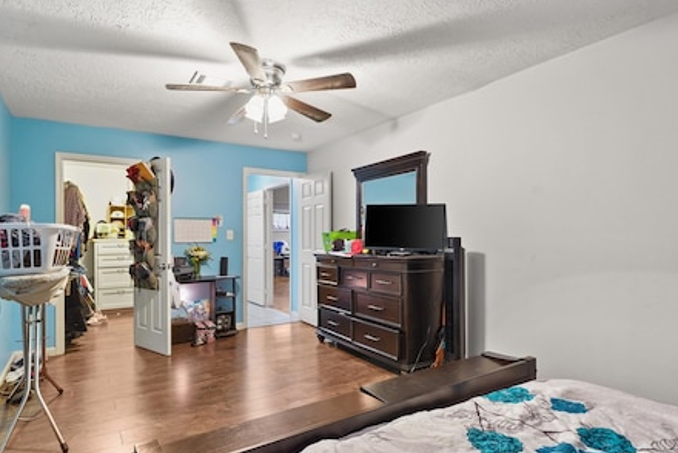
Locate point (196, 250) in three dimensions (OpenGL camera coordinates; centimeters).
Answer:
(-176, -31, -444)

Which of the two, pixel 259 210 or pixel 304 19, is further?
pixel 259 210

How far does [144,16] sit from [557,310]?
3283 mm

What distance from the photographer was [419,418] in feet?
3.78

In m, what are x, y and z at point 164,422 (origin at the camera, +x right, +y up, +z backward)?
(-1.13, -1.27, -2.27)

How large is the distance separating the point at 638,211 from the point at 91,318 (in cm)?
617

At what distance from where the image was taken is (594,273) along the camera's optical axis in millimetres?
2522

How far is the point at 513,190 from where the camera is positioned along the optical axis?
9.97 ft

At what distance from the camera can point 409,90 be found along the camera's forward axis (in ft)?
10.9

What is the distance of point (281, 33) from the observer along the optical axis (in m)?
2.34

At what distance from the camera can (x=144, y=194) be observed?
3969mm

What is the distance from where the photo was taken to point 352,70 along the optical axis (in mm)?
2924

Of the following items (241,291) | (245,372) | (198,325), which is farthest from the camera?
(241,291)

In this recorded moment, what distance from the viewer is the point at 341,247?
436 centimetres

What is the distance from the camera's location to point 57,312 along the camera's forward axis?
3.68 metres

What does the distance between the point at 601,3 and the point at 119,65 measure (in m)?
3.11

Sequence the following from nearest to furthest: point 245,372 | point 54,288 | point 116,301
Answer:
point 54,288, point 245,372, point 116,301

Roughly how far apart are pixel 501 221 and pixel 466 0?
1.69 meters

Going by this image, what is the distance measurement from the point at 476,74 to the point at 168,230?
3.12m

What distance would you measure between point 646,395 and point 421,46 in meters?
2.60

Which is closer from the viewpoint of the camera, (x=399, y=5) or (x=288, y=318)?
(x=399, y=5)

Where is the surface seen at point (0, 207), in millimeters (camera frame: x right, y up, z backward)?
(-2969, 161, -3140)

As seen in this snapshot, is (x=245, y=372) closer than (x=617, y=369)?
No
